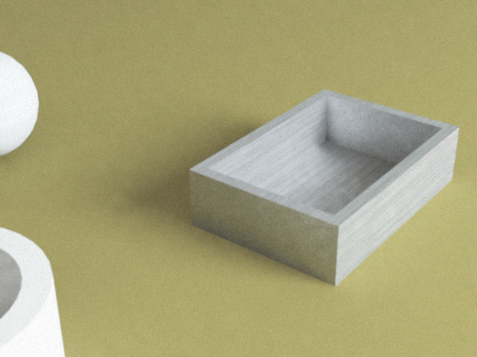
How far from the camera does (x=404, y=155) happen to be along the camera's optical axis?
486 mm

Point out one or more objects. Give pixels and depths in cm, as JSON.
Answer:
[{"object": "tray", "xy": [324, 177], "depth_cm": 47.8}]

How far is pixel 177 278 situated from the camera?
1.308ft

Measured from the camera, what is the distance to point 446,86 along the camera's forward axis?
59.8cm

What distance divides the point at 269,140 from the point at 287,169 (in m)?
0.03

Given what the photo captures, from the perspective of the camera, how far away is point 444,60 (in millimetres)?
643

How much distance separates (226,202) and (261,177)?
0.06 meters

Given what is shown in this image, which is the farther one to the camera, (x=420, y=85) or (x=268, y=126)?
(x=420, y=85)

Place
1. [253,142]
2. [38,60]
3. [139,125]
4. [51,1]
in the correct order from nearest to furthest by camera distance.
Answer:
[253,142]
[139,125]
[38,60]
[51,1]

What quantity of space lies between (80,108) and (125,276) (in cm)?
20.2

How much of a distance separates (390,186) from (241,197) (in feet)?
0.24

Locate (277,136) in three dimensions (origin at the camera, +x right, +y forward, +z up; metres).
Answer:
(0.022, 0.470, 0.024)

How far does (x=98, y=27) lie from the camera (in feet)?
2.35

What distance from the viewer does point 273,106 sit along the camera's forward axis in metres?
0.57

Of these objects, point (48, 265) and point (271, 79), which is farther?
point (271, 79)

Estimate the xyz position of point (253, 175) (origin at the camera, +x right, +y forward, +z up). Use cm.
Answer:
(0.9, 46.2, 0.2)

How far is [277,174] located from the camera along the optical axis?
18.94 inches

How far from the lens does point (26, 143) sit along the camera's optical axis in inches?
20.64
